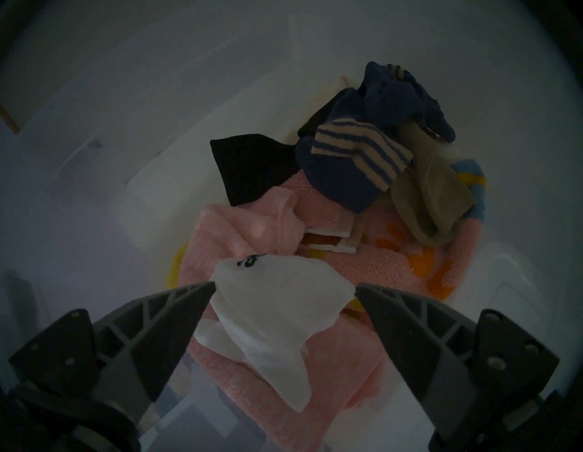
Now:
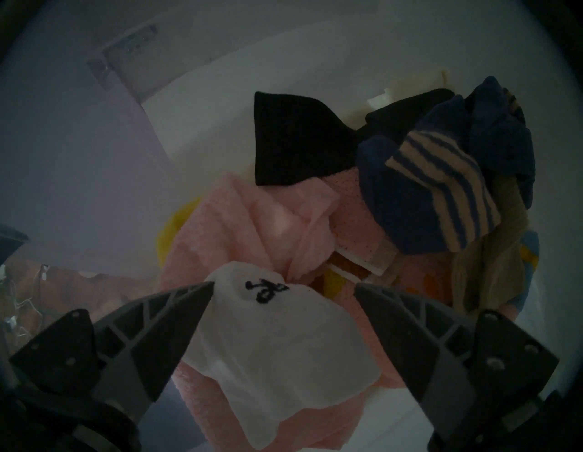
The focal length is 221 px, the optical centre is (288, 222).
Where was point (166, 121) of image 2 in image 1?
[130, 220]
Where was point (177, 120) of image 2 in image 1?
[139, 217]
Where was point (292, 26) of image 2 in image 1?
[220, 102]
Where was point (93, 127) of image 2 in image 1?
[69, 239]
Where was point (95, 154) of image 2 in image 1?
[76, 263]
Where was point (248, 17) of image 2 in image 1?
[177, 109]
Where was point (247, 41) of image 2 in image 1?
[184, 129]
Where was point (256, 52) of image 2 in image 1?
[195, 137]
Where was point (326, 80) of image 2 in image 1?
hidden
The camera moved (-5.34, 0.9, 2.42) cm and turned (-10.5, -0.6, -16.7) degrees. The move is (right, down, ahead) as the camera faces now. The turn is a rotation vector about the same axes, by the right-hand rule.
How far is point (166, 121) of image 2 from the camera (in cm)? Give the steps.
Match in image 1: (130, 220)
Lens distortion: too large to triangulate
Depth ≈ 28.6 cm
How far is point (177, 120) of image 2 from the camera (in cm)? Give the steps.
Match in image 1: (139, 217)
Lens distortion: too large to triangulate
Depth ≈ 28.6 cm
